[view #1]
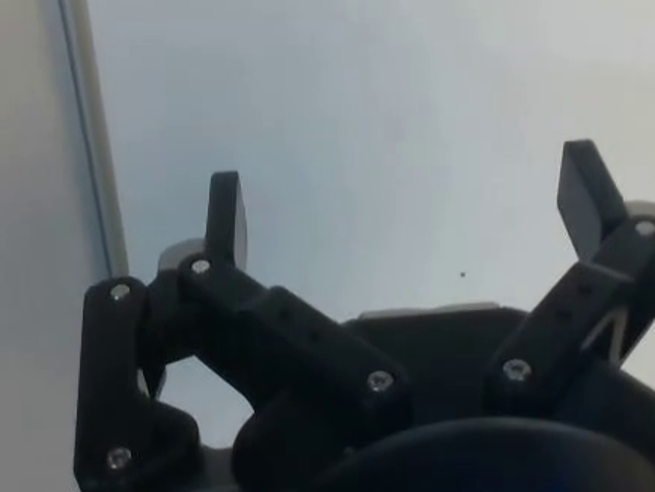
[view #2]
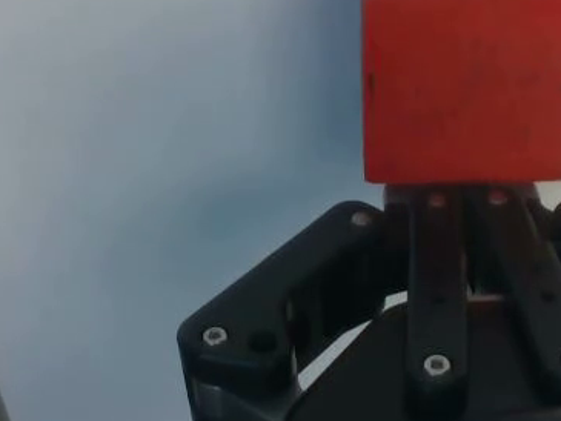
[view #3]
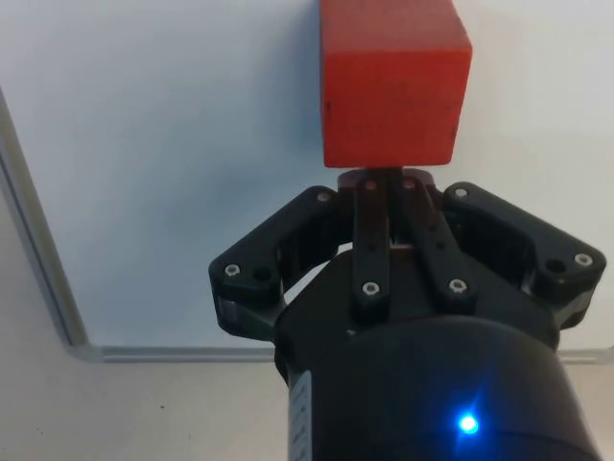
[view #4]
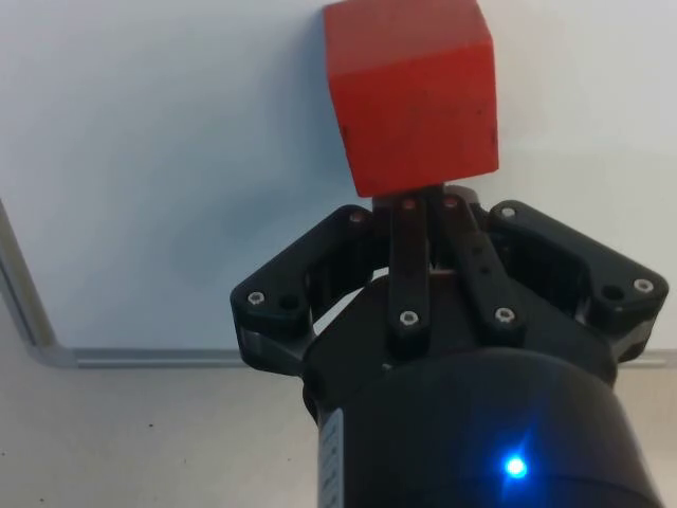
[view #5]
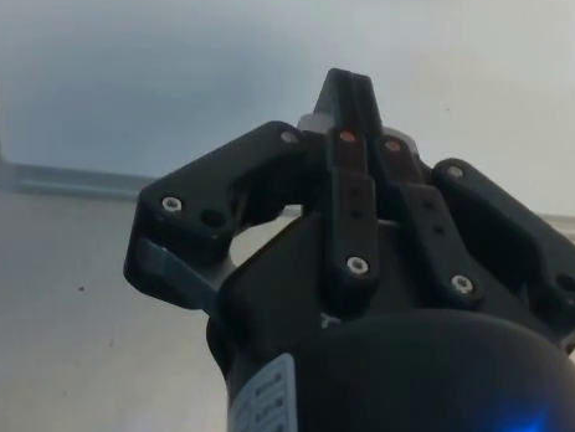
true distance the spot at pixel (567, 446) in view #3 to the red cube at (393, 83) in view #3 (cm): 11.6
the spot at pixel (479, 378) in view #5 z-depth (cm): 11.3
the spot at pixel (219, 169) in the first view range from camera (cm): 42.5
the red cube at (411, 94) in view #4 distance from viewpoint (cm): 18.3
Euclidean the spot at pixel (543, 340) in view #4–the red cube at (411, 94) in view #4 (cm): 8.2
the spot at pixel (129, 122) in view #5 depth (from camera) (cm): 34.1
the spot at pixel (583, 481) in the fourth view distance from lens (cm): 9.9
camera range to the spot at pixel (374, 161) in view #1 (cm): 41.7
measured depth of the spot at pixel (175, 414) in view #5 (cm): 52.2
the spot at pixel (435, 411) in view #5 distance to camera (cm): 10.7
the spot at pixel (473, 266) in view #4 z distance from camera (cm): 15.5
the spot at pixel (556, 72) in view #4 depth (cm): 25.3
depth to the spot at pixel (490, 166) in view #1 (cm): 41.6
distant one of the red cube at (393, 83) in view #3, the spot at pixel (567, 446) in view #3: red cube at (393, 83) in view #3
